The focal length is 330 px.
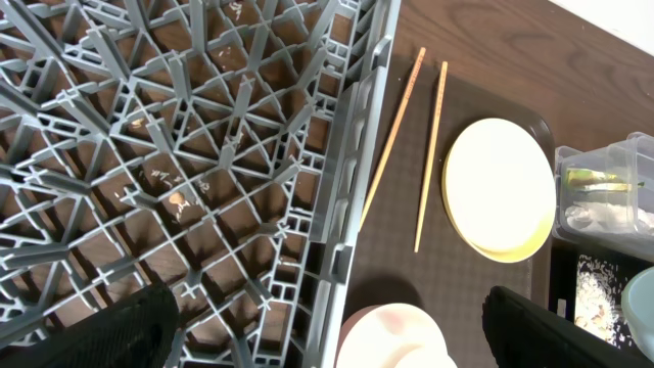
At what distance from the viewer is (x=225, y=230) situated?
31.8 centimetres

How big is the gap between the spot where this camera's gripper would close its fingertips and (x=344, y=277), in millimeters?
167

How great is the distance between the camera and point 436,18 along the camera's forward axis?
1.478 ft

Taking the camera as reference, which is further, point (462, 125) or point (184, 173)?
point (462, 125)

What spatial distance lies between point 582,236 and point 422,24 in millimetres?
370

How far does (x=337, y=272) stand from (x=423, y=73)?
0.29 meters

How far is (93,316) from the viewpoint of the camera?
7.1 centimetres

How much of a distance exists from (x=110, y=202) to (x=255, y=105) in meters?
0.16

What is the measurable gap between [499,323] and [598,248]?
0.55 m

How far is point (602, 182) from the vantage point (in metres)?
0.43

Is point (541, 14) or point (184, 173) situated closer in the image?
point (184, 173)

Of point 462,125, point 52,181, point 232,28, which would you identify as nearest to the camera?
point 52,181

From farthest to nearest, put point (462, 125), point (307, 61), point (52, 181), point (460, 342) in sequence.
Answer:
point (462, 125) → point (460, 342) → point (307, 61) → point (52, 181)

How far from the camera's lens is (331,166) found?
1.091ft

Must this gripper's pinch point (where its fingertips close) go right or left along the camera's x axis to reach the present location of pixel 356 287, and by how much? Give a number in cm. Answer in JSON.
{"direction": "right", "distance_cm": 2.9}

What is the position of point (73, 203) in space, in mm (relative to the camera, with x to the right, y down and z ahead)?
(-216, 16, 277)

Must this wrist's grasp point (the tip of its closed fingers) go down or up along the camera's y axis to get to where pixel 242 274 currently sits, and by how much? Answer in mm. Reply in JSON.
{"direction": "down", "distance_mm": 53}

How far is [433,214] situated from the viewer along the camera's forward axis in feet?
1.32

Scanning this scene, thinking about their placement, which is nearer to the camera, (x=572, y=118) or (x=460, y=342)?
(x=460, y=342)

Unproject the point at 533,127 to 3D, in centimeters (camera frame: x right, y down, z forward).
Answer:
(29.6, -8.3, 47.7)

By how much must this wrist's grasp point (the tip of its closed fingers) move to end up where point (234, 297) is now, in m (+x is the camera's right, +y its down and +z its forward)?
(-0.087, 0.072, 0.212)

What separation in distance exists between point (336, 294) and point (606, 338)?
0.47 meters

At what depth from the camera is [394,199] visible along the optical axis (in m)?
0.39

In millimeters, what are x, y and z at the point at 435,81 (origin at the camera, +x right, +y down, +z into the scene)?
(137, -133, 429)

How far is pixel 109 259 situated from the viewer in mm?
283

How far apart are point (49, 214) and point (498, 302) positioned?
332 millimetres

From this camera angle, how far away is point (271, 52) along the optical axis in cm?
35.1
